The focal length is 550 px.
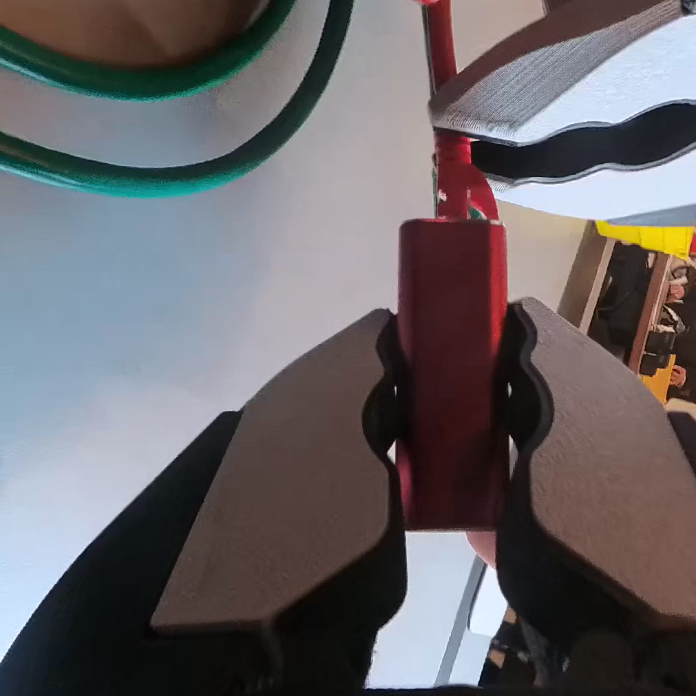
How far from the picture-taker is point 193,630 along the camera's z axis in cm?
6.7

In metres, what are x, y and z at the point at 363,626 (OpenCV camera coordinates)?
(0.003, 0.036, 0.073)

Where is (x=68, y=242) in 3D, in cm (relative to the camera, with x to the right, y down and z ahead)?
(-5.4, -2.1, 12.7)

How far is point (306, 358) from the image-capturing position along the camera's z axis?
111 mm

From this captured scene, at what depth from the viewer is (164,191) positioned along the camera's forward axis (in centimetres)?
13.3

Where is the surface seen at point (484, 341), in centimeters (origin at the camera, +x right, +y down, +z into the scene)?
(2.9, -0.1, 10.9)

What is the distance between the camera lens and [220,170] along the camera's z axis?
5.60 inches

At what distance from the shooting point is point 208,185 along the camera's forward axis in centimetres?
14.1

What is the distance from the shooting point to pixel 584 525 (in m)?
0.069

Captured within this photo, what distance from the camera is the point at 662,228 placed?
50.9cm

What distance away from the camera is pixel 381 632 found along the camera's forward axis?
32.0 cm

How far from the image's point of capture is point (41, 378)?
13.0 cm
